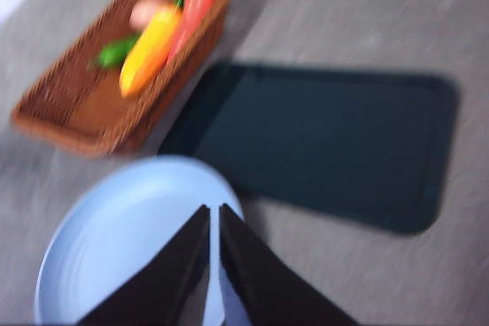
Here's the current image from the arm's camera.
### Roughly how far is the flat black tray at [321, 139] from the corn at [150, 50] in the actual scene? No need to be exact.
~23 centimetres

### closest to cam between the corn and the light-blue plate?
The light-blue plate

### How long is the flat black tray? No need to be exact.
~27 centimetres

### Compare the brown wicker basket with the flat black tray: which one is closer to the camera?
The flat black tray

